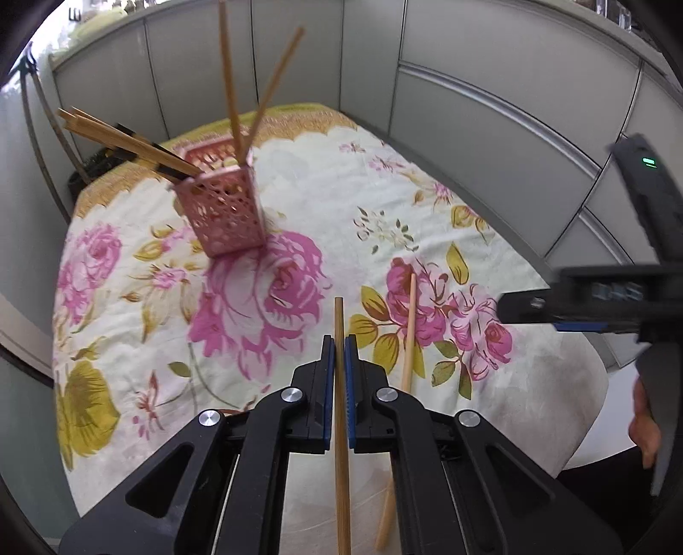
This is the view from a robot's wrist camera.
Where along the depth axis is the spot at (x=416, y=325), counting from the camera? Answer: 8.7 inches
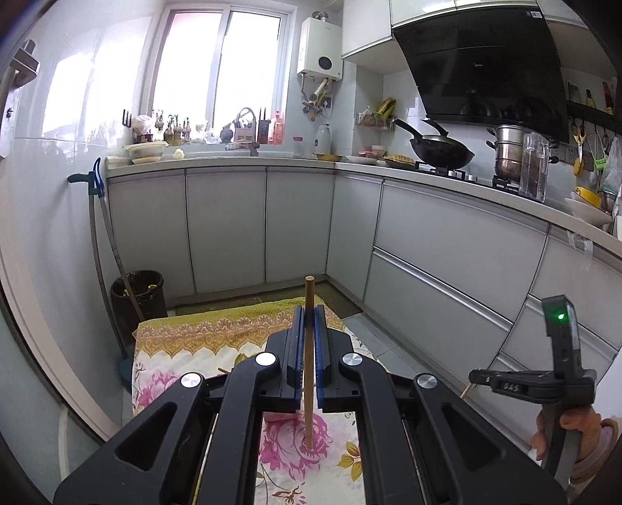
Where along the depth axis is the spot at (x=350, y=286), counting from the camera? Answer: 52.8 inches
